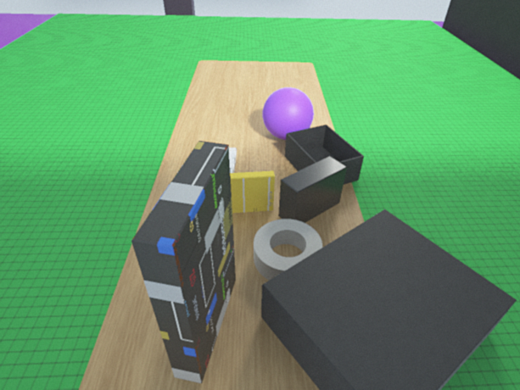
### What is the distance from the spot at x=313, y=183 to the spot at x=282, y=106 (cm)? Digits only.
14

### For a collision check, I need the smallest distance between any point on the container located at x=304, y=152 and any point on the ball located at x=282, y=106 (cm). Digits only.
1

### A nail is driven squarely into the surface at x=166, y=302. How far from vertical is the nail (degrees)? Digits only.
90

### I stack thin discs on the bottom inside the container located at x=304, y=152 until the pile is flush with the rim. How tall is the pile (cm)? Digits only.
3

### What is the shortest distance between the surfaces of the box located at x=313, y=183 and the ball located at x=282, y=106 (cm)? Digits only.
9

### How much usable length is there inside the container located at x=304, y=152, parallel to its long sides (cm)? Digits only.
7

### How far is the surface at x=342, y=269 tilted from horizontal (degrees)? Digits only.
0

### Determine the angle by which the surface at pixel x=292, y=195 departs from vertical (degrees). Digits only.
0

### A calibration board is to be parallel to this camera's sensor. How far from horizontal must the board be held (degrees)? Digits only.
50

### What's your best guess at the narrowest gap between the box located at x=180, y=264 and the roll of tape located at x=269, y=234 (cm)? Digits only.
2

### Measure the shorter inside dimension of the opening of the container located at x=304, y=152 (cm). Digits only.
5

